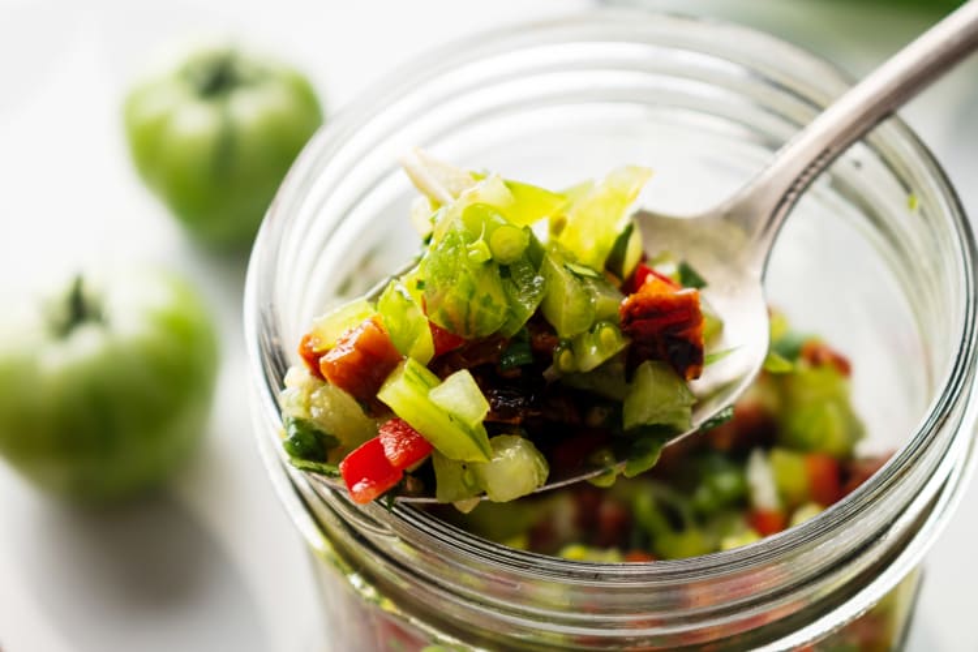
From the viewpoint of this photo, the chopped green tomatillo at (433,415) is 204 millimeters away.
